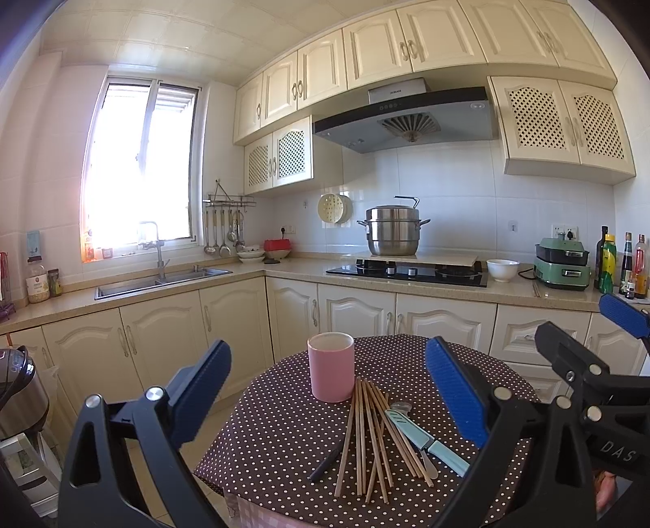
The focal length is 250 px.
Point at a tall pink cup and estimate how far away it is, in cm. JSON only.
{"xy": [335, 382], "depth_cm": 39.7}
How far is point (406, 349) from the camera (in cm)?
58.9
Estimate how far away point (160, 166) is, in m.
1.42
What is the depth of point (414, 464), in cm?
23.8
